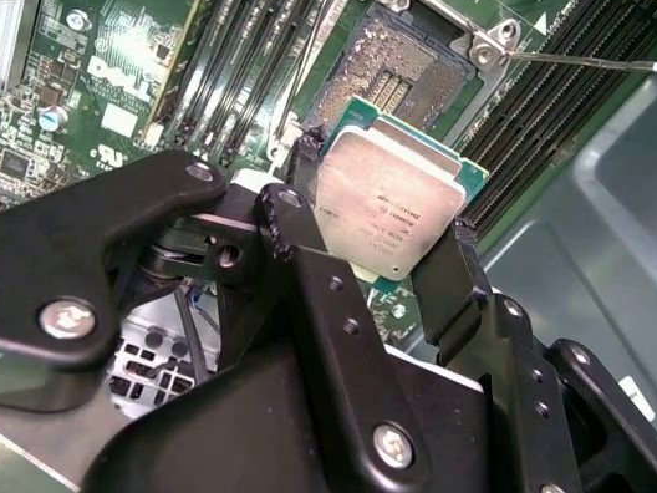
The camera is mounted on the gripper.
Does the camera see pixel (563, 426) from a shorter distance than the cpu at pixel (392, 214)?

Yes

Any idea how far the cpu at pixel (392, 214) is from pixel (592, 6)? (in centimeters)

Somewhere around 12.3 centimeters.

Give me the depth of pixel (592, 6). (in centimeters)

The camera is 18.3 centimeters from pixel (592, 6).

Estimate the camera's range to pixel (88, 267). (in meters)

0.071 meters or so.

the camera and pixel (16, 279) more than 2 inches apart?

Yes

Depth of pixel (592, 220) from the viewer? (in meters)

Looks like 0.199 meters.

